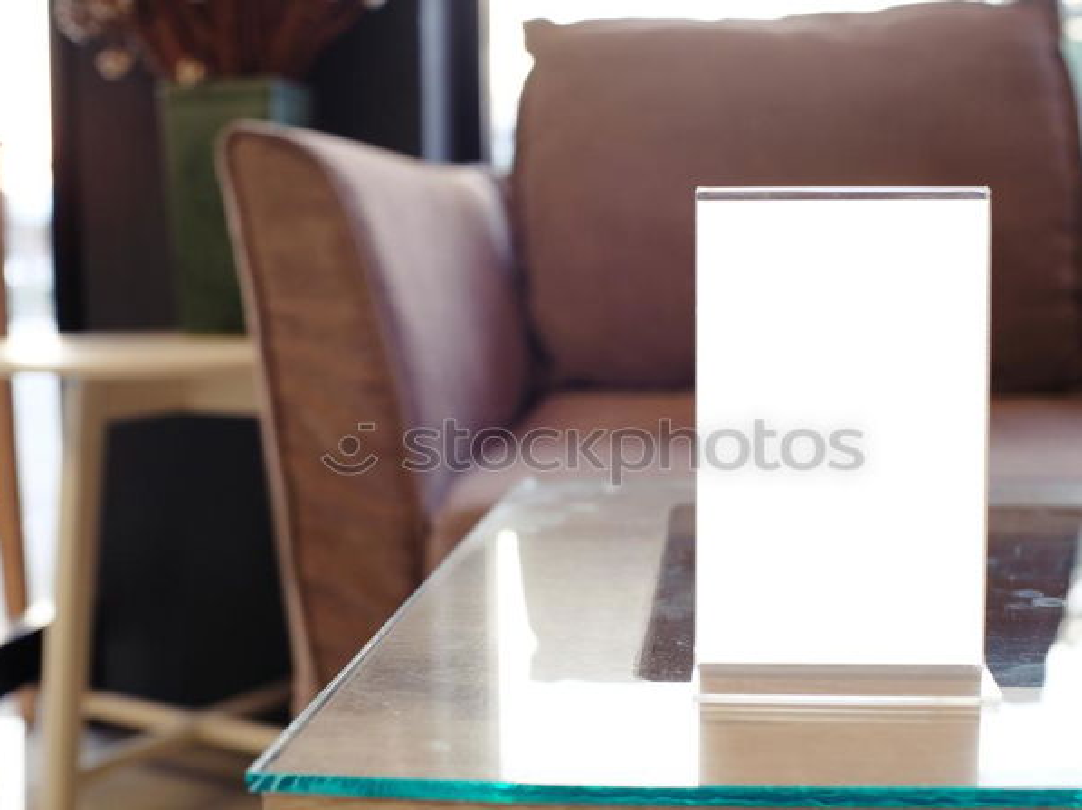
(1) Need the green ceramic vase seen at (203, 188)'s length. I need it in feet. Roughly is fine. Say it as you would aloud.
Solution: one foot
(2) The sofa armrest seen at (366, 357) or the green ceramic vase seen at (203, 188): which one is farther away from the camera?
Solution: the green ceramic vase
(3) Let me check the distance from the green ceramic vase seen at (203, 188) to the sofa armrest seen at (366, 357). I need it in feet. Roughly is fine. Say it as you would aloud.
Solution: two feet
